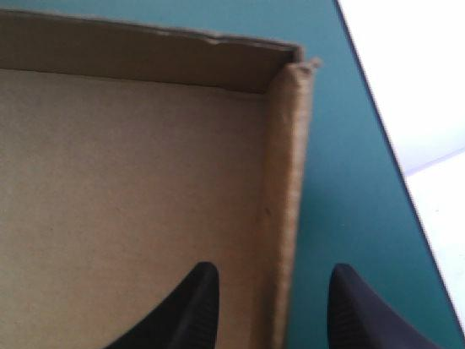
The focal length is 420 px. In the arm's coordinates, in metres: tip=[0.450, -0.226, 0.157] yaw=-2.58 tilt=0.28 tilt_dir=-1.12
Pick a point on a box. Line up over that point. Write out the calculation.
Box: at (153, 141)
Spot straight below the gripper: (265, 234)
Gap right in the image ~ -0.054 m
Gap up in the image ~ 0.044 m
Image right, in the arm's axes = (cos(yaw), sin(yaw)) = (cos(-2.58), sin(-2.58)) = (-0.846, -0.533)
Image up, in the arm's axes = (-sin(yaw), cos(yaw)) = (0.533, -0.846)
Move = gap right * image right + gap up * image up = -0.054 * (-0.846, -0.533) + 0.044 * (0.533, -0.846) = (0.069, -0.008) m
New position = tip + move = (0.450, -0.226) + (0.069, -0.008) = (0.519, -0.234) m
Distance to move = sqrt(0.069**2 + (-0.008)**2) = 0.069 m
Already lined up (within 0.02 m)? 0.069 >= 0.02, so no
